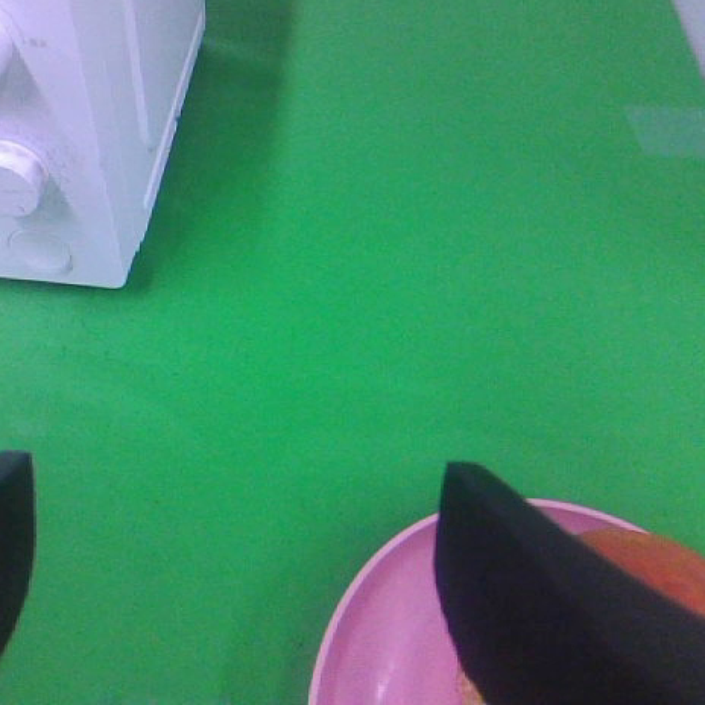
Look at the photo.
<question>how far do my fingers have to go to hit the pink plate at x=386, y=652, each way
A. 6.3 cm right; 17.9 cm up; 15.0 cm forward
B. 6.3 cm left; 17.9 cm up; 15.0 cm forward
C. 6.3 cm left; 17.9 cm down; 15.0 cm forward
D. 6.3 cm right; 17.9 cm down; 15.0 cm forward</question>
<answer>D</answer>
